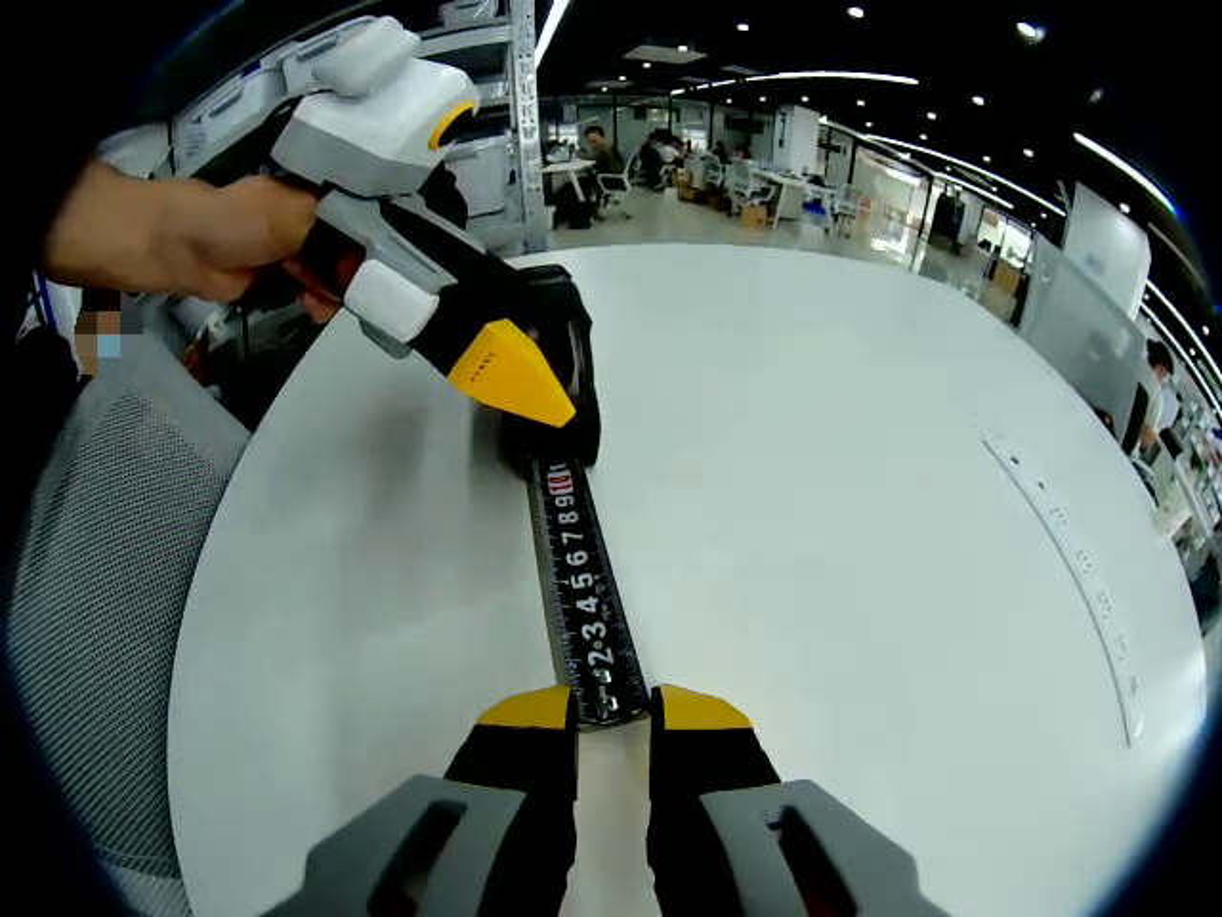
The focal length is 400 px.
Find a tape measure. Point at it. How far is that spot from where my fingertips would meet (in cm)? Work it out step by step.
Where the fingertips would meet: pixel (627, 674), depth ~ 12.5 cm
Tape measure: pixel (592, 640), depth ~ 12.2 cm
Forward = object depth - fingertip depth = 12.2 - 12.5 = -0.3 cm
Right of the fingertips ~ -1.1 cm
Down from the fingertips ~ -1.4 cm
Straight-line distance = sqrt(forward**2 + right**2 + down**2) = sqrt((-0.3)**2 + (-1.1)**2 + (-1.4)**2) = 1.8 cm
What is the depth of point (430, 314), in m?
0.124
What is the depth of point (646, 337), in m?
0.295
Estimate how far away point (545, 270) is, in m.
0.183
